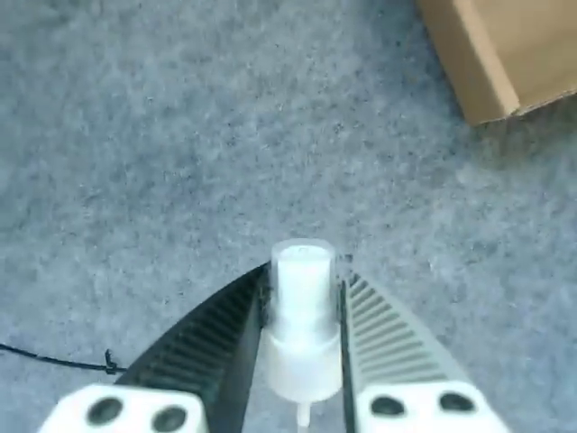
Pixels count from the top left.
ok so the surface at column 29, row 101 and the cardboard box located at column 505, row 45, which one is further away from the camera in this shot the surface at column 29, row 101
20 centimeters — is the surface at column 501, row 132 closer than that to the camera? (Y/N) Y
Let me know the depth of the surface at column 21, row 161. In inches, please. 8.0 inches
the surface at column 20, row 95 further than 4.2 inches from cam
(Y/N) Y
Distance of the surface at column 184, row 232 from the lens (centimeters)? 19.8 centimeters
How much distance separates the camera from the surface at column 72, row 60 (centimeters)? 19.1 centimeters
